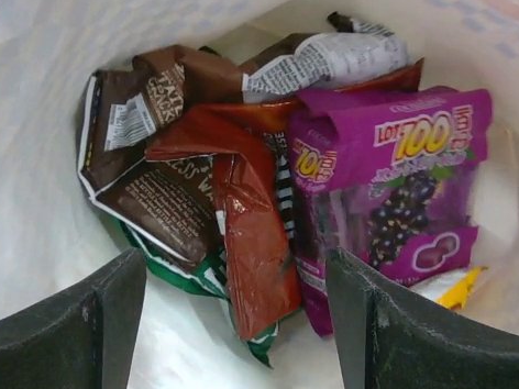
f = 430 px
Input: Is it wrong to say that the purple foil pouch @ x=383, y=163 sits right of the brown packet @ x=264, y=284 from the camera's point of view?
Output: No
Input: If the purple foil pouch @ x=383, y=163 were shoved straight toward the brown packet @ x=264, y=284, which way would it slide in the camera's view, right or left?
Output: Left
